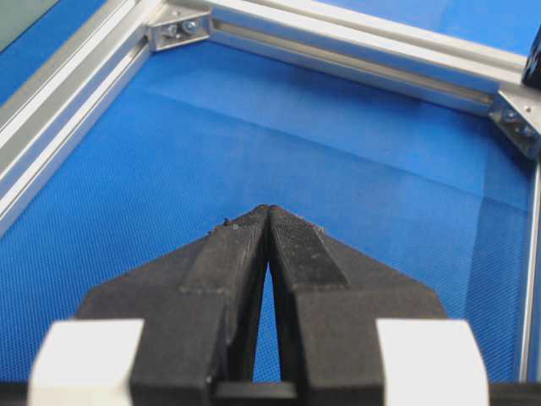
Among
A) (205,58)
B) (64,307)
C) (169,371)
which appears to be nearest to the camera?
(169,371)

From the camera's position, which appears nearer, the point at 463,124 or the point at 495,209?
the point at 495,209

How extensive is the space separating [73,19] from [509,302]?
1.021 ft

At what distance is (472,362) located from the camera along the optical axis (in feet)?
0.205

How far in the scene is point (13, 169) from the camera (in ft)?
0.827

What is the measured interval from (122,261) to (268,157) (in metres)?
0.095

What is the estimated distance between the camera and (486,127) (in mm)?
312

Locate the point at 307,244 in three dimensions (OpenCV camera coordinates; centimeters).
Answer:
(0.9, 0.9, 10.6)

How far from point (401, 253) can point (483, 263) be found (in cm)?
3.8

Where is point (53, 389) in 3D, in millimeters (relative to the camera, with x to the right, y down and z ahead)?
(-23, 21, 60)

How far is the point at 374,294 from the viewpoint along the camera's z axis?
0.075 m

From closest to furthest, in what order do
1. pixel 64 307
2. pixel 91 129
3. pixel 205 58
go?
pixel 64 307 → pixel 91 129 → pixel 205 58

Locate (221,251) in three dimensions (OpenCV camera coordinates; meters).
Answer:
(-0.007, 0.010, 0.100)

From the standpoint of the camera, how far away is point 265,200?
0.270m

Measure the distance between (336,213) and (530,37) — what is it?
0.220 metres

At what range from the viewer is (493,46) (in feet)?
1.197

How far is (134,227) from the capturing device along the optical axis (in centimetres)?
25.6

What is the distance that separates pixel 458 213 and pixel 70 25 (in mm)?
268

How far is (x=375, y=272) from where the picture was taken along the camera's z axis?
0.281 feet

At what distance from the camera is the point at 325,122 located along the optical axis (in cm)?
30.8

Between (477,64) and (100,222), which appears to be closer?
(100,222)

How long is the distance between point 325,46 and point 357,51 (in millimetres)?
20

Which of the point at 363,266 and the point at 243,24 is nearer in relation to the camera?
the point at 363,266
